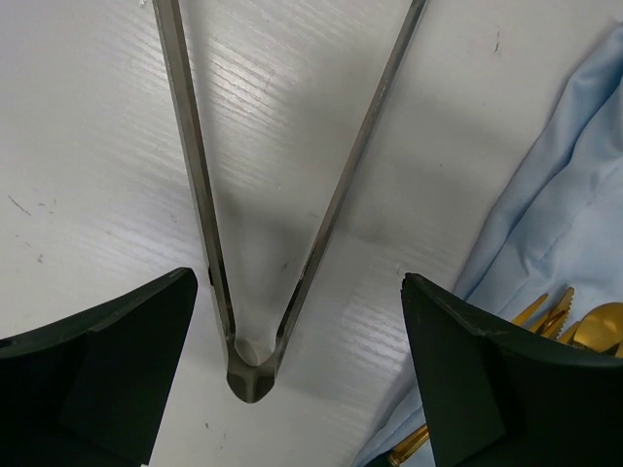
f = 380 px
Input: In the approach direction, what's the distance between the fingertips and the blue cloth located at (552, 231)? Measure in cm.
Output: 1.4cm
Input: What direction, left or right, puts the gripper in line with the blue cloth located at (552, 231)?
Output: right
